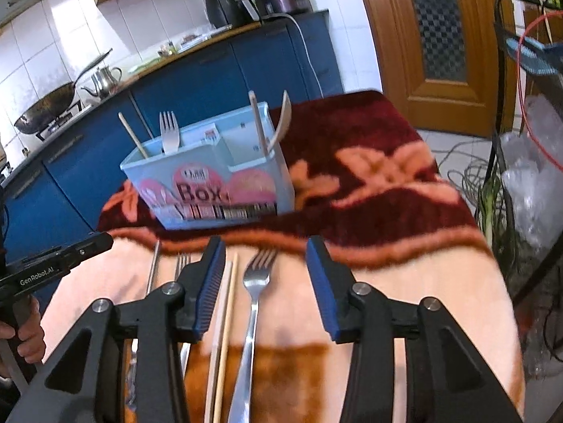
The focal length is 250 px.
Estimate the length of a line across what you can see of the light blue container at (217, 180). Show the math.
Physical size ~ 12.8 cm
Edges: (189, 125), (223, 225)
Size in pixels = sqrt((223 - 189)**2 + (225 - 125)**2) = 106 px
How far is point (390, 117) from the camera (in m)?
0.35
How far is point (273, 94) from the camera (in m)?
1.14
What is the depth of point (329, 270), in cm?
8.9
